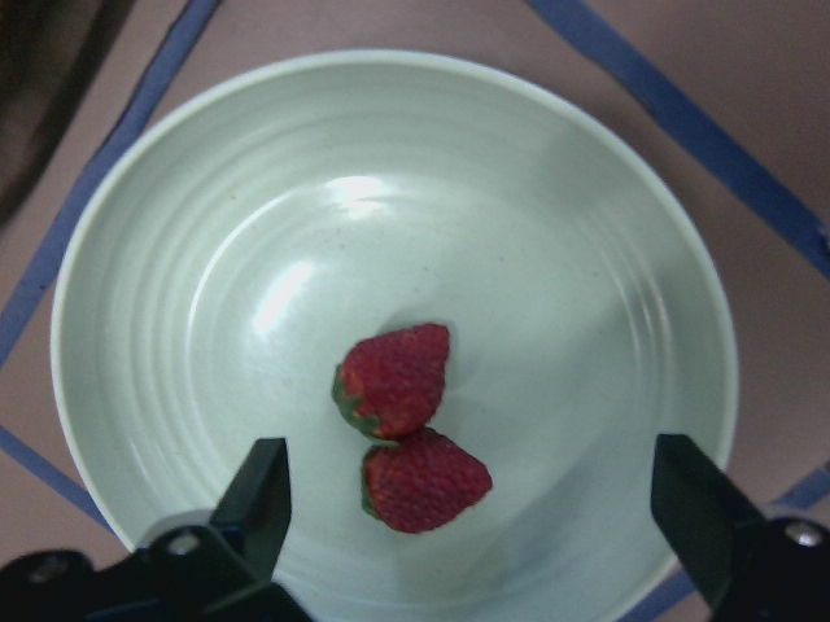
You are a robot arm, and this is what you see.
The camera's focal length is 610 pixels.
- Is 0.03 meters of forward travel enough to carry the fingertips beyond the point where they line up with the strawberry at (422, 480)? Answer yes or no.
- Yes.
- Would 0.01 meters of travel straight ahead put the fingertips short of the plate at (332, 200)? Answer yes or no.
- Yes.
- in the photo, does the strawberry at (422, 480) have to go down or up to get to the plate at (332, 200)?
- Up.
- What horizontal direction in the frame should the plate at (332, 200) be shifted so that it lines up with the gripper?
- Right.
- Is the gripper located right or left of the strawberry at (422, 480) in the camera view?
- Right.
